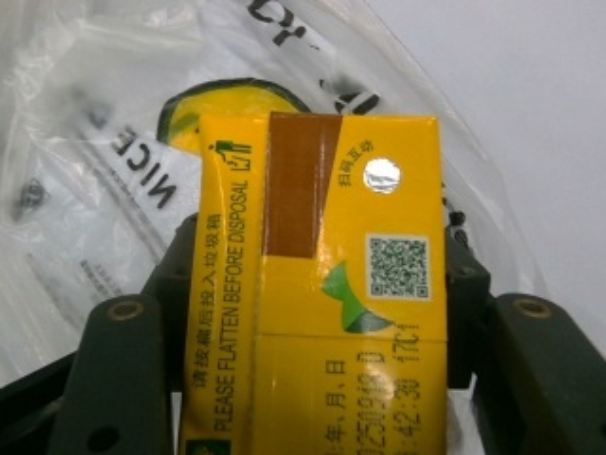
I wonder if the bag at pixel [33, 181] is further away from the camera than the spot at [218, 364].
Answer:
Yep.
Which one is deeper in the image, the spot at [510, 40] or the spot at [455, 383]?
Answer:
The spot at [510, 40].
Of the carton at pixel [326, 275] and the spot at [599, 90], which one is farther from the camera?
Answer:
The spot at [599, 90].
What's the camera's distance to the spot at [463, 74]? I need it in centimeters.
Answer:
Roughly 23 centimetres.
How far do you reckon the spot at [455, 383] is from the bag at pixel [33, 181]? I need it in centimeters.
Answer:
Roughly 22 centimetres.
Which has the larger depth value, the spot at [95, 201] or the spot at [277, 338]?
Answer:
The spot at [95, 201].
